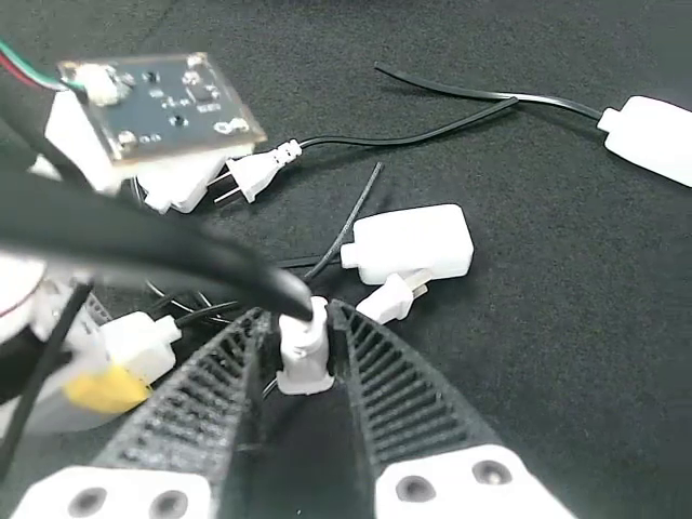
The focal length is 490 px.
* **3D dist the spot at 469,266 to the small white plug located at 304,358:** 0.118m
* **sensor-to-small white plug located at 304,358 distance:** 0.123m
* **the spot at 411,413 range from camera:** 0.092m
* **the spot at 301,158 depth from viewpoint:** 0.267m
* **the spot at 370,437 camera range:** 0.087m
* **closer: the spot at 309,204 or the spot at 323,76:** The spot at 309,204
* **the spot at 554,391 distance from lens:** 0.196m
